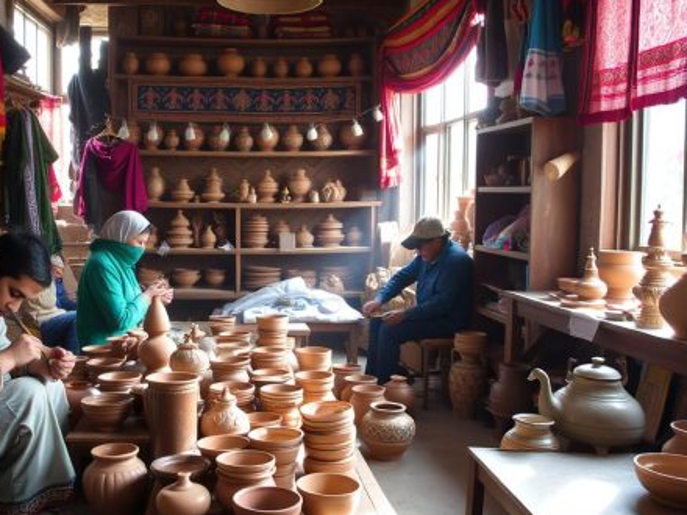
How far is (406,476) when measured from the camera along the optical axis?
147 inches

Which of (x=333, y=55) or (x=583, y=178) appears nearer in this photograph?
(x=583, y=178)

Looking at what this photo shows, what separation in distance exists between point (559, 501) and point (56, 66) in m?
7.21

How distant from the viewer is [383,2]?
295 inches

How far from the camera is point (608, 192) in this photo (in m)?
4.31

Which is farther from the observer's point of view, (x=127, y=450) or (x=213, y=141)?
(x=213, y=141)

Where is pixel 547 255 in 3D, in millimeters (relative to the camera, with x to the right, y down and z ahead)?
(1128, -14, 4512)

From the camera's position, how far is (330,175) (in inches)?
310

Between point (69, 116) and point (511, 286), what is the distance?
484cm

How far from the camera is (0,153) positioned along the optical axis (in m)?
5.62

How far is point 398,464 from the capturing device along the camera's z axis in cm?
390

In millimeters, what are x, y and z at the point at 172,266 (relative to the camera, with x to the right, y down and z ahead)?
(-1664, 84, 7543)

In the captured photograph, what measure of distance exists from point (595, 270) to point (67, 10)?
6012 millimetres

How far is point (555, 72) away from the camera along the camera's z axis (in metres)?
4.33

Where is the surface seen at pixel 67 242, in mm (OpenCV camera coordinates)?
(-2657, -142, 7384)

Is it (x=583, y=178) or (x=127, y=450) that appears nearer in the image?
(x=127, y=450)

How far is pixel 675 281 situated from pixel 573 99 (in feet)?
5.24

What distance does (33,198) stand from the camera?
5720 mm

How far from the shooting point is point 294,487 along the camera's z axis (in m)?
2.29

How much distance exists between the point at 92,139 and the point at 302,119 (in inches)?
77.9

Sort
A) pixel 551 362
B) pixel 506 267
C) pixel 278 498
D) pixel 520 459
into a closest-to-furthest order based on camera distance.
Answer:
pixel 278 498
pixel 520 459
pixel 551 362
pixel 506 267

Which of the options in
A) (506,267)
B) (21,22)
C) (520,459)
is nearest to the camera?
(520,459)

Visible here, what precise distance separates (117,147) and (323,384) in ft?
15.0
